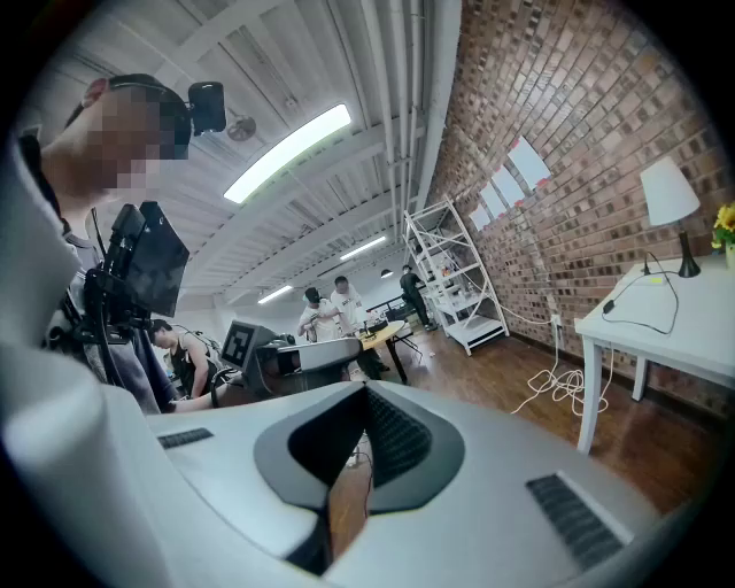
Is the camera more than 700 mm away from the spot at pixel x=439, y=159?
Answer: yes
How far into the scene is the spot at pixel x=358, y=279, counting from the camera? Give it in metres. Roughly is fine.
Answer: Somewhere near 4.51 m.
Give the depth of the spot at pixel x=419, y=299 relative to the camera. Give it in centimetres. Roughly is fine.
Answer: 367 cm or so.
